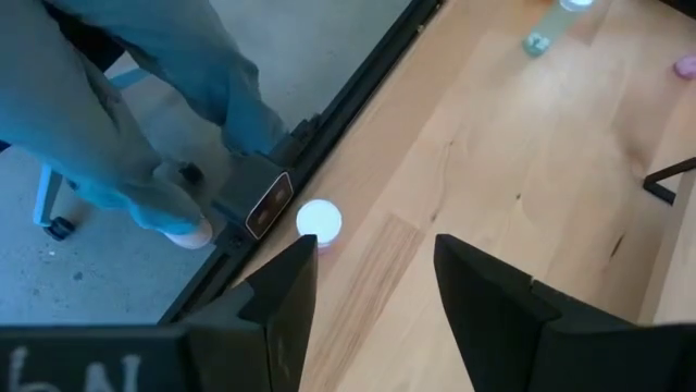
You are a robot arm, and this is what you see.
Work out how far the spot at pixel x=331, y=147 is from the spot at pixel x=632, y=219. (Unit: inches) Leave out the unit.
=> 10.2
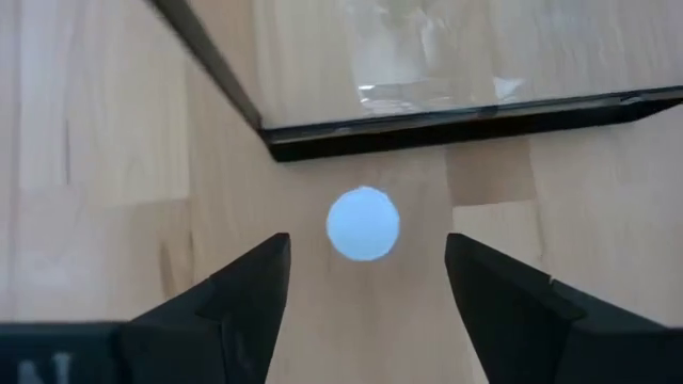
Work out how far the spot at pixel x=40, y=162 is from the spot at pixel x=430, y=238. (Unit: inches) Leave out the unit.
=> 8.7
